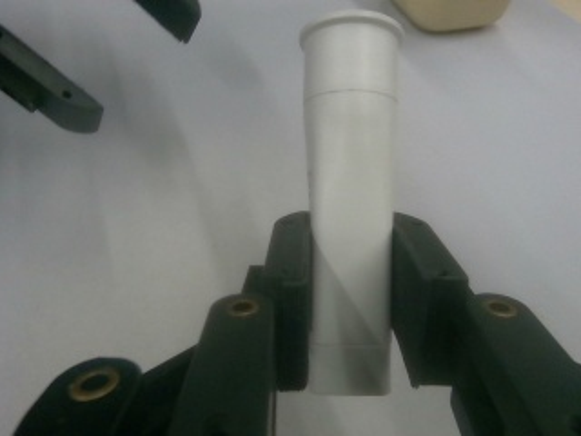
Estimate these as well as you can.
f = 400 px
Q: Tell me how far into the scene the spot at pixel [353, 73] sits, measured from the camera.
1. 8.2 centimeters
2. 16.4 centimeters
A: 1
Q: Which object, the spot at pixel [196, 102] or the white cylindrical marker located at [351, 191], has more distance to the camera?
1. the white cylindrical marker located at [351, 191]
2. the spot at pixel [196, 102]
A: 2
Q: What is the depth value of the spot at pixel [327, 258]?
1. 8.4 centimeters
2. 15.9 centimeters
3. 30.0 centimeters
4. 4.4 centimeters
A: 1
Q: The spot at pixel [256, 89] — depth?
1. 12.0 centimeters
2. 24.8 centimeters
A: 2
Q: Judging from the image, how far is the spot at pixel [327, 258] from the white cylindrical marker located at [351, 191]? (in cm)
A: 1.5 centimeters
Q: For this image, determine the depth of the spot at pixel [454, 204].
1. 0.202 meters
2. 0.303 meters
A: 1
